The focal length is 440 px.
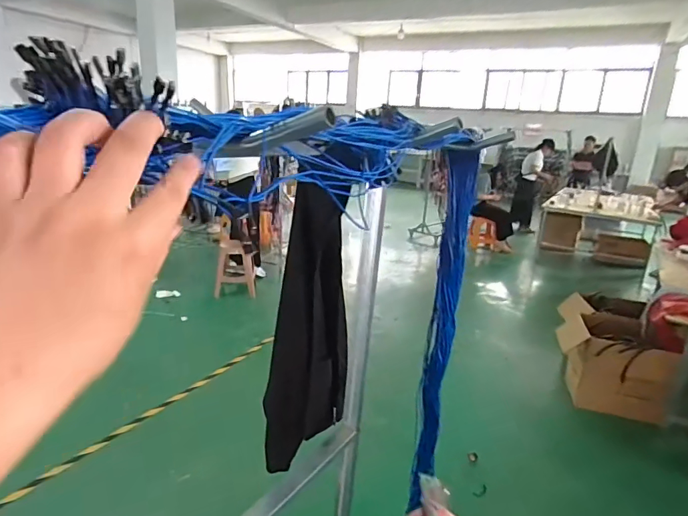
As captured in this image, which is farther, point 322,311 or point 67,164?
point 322,311

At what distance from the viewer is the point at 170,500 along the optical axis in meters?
2.095

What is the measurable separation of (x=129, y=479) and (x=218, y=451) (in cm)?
42.0

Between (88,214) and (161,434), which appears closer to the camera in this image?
(88,214)

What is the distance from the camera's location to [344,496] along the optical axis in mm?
1363

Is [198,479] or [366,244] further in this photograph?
[198,479]

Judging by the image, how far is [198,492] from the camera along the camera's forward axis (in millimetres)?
2116

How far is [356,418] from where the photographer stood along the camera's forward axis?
127.0cm

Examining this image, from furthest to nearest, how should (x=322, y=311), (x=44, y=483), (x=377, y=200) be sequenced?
(x=44, y=483)
(x=322, y=311)
(x=377, y=200)

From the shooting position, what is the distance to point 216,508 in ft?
6.843

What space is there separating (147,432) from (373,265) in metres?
1.879

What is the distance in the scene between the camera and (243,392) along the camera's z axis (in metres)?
2.605

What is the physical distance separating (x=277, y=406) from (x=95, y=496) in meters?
1.318

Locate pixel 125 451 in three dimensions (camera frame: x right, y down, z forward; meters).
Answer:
(-1.098, 0.973, 2.215)

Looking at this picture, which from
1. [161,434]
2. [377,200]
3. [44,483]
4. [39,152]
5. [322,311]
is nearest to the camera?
[39,152]

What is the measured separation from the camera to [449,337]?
1089 mm

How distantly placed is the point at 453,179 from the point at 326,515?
4.461 feet

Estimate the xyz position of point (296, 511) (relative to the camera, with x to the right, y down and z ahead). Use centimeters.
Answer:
(-18.3, 97.2, 168.7)

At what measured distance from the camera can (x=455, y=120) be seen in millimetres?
623

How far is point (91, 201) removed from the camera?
211 mm

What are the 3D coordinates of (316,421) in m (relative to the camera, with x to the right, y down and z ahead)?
(-0.083, 0.491, 1.322)

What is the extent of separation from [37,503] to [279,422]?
4.642 feet

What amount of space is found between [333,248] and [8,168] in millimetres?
1016
